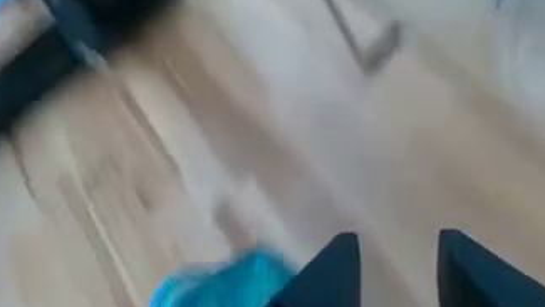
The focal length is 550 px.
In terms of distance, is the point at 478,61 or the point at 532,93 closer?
the point at 532,93

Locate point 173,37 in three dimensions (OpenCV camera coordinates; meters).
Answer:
(-0.090, -0.108, 0.526)

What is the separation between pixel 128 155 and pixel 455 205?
28.7 cm

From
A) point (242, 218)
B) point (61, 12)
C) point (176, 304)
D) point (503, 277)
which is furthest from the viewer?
point (61, 12)

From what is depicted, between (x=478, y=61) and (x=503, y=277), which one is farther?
(x=478, y=61)

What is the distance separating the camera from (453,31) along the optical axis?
0.403m

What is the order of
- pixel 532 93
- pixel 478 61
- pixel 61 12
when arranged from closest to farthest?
pixel 532 93 → pixel 478 61 → pixel 61 12

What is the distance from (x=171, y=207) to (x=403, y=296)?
204 millimetres

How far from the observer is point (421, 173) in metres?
0.373

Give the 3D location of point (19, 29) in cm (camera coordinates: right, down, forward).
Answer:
(-26.7, -13.2, 62.1)

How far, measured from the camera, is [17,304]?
48.6cm

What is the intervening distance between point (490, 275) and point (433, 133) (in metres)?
0.314

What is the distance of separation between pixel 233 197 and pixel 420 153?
0.149 m

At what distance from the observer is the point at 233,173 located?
0.441 metres

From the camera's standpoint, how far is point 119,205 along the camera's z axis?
0.479 meters

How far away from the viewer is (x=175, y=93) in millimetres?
499

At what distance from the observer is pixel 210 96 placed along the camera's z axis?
18.92 inches

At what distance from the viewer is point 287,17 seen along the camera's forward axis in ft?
1.565

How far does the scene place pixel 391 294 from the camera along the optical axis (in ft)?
1.154

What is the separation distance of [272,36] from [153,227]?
0.189 m

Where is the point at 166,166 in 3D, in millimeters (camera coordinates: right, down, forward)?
(-87, 11, 473)

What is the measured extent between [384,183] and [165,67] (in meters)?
0.243

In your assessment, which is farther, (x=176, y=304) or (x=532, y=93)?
(x=532, y=93)
